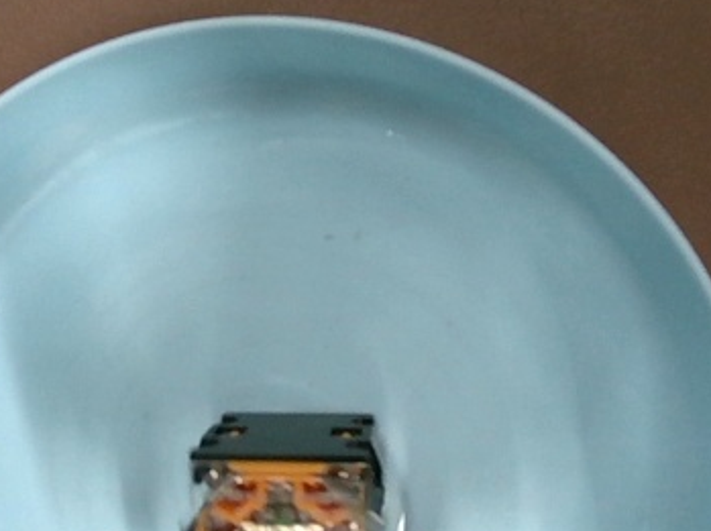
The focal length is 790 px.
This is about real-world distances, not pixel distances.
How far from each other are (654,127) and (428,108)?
0.04 meters

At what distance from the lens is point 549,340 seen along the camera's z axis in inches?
6.20

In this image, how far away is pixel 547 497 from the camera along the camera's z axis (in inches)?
6.38

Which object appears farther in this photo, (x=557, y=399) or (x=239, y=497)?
(x=557, y=399)

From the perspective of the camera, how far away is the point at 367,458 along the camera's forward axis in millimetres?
140

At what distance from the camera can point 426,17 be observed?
0.520 ft

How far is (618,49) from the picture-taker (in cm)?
15.7

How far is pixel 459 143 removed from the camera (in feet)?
0.49

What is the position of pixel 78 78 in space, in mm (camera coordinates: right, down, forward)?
(-52, -35, 147)

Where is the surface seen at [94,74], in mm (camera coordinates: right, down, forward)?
(-49, -36, 147)

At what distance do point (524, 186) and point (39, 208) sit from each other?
0.10 meters

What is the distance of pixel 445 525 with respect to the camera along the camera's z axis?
6.45 inches

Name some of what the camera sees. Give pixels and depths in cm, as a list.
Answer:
- light blue plate (259,198): 15.7 cm
- orange switch (286,527): 13.7 cm

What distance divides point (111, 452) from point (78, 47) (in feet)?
0.28

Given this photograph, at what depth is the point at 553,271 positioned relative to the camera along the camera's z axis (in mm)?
155

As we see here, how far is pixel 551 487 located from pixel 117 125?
0.11 metres
